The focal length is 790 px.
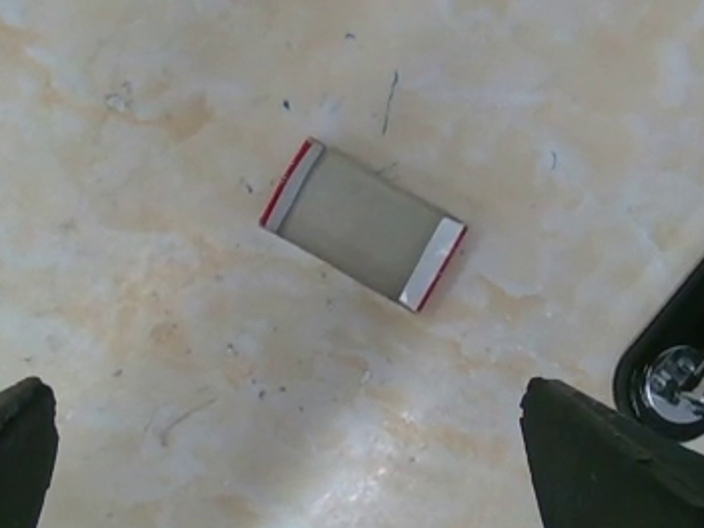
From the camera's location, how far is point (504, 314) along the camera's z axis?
301 mm

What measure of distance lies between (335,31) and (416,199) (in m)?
0.071

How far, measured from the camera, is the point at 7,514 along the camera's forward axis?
0.119 metres

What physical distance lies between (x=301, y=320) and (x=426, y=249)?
5.4cm

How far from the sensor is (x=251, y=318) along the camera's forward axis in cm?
29.4

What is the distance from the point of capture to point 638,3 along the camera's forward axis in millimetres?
309

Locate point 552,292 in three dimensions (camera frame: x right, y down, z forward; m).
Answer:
(0.076, 0.011, 0.302)

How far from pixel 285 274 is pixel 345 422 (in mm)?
60

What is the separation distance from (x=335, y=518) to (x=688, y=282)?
0.527 feet

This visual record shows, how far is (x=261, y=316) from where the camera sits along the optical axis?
11.57 inches

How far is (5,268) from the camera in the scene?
0.943ft

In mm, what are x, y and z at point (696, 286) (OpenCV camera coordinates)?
(129, 8, 299)

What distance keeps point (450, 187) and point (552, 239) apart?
0.144 feet

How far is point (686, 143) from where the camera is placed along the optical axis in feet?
1.011

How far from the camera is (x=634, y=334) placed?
0.304 metres

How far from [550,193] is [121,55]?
170 mm

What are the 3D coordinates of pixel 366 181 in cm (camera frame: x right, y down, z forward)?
(0.5, -3.1, 29.7)

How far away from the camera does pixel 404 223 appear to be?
298 millimetres
